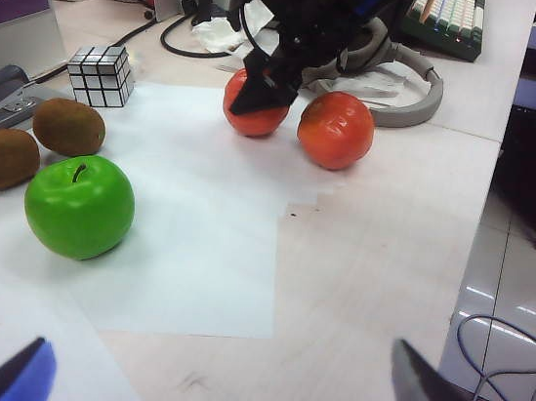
Operator: In the direction the gripper is pointing, how far off is the apple @ x=80, y=208, in centimetres? Just the number.
Robot: 20.6
Operator: How far apart sideways are the gripper tips and the apple @ x=80, y=208, and in what direction, in centimetres? Just the number. Use signs: + is left.
Robot: +12.7
